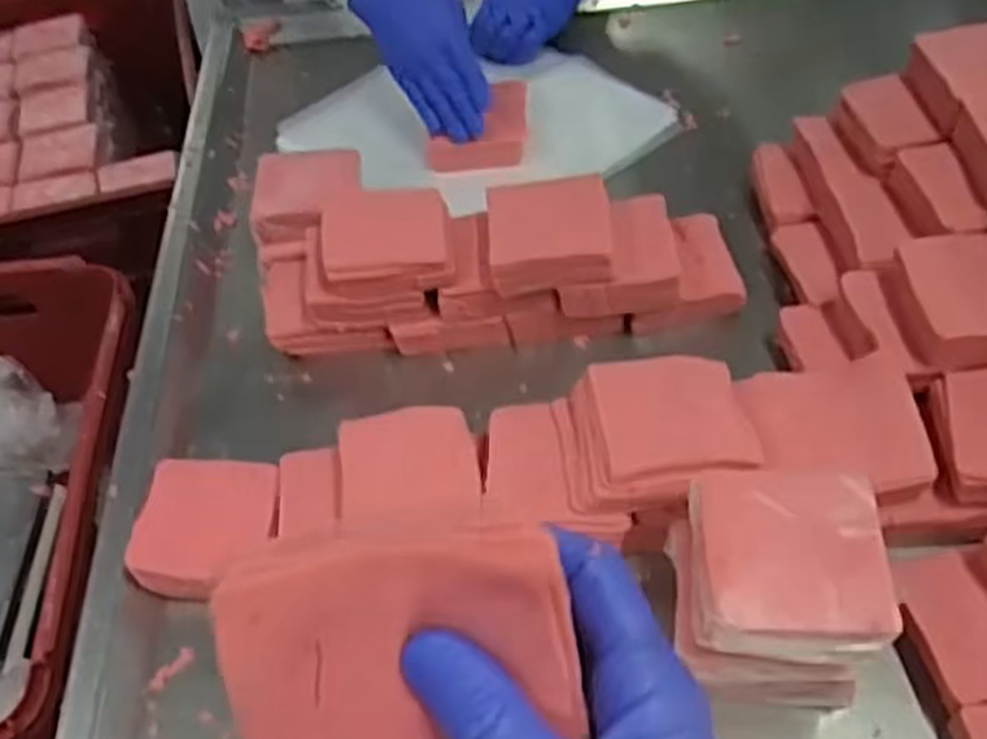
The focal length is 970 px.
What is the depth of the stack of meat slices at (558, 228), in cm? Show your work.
Edges: (488, 235), (612, 235)
Physical size ≈ 9.4 cm
Size in the image = 612 - 488 = 124 px
Distance from the camera = focal length * physical size / size in the image = 970 * 9.4 / 124 = 73.5 cm
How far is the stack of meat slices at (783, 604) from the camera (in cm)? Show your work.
Edges: (788, 470), (788, 705)
Physical size ≈ 13.1 cm
Size in the image = 705 - 470 = 235 px
Distance from the camera = focal length * physical size / size in the image = 970 * 13.1 / 235 = 54.1 cm
